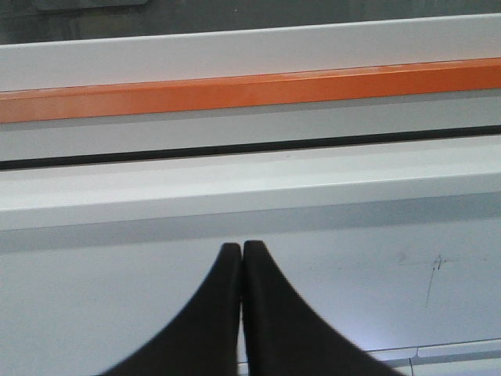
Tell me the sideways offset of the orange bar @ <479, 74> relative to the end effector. For the orange bar @ <479, 74>: 200 mm to the right.
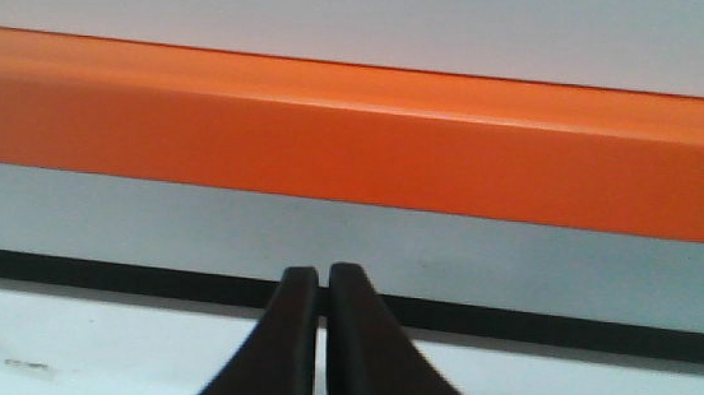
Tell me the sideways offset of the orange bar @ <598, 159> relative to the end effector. For the orange bar @ <598, 159>: 56 mm to the right.
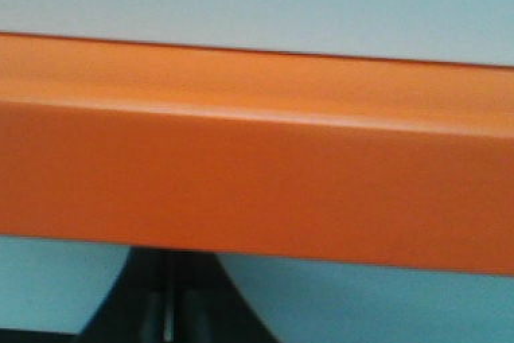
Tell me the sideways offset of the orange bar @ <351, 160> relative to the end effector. For the orange bar @ <351, 160>: 20 mm to the right.
